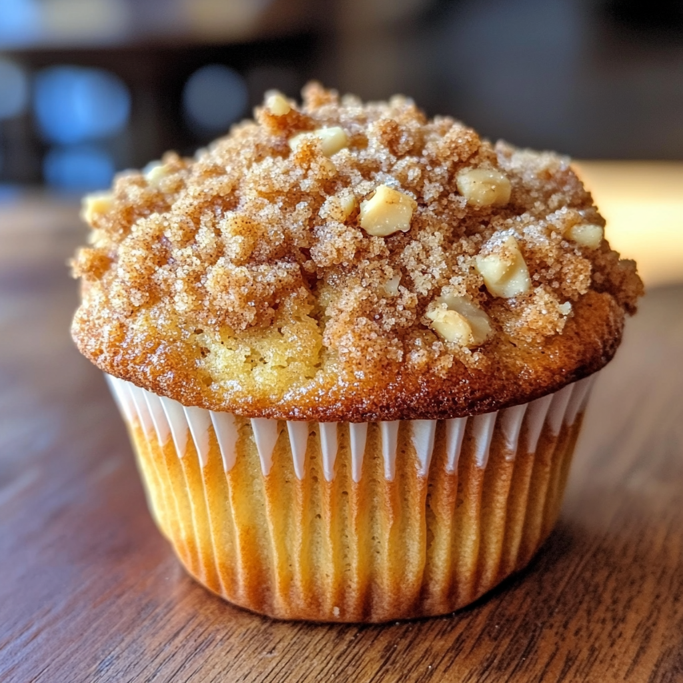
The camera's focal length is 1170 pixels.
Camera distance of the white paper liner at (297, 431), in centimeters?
16.1 centimeters

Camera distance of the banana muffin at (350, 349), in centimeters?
15.4 centimeters

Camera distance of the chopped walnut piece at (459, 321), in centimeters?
15.4 centimeters

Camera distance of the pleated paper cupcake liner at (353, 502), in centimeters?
16.8 centimeters

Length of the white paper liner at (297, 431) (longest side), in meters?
0.064 meters

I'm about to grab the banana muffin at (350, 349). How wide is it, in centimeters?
7.7 centimeters

